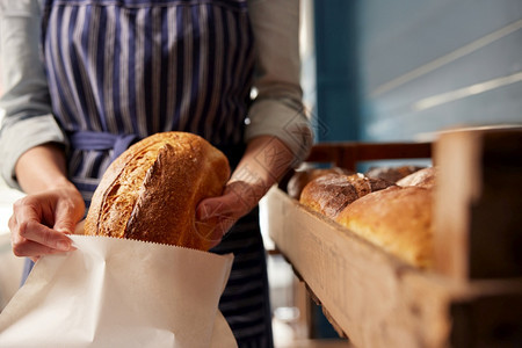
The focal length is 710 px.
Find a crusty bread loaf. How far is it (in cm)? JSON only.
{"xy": [159, 190], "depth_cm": 83.6}
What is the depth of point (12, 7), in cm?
113.1
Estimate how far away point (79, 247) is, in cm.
76.0
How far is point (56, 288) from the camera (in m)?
0.757
